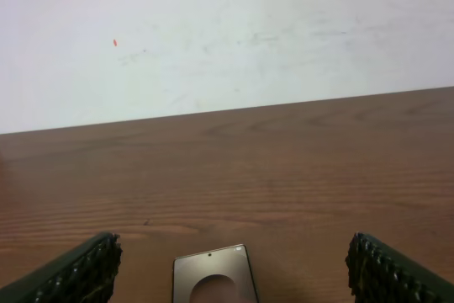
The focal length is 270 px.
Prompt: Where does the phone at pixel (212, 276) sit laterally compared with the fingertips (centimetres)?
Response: Left 2.2 cm.

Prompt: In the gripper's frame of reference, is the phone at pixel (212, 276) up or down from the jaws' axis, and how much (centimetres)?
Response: Down 14.6 cm.

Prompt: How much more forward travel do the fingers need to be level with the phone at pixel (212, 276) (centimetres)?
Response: 10.8 cm.

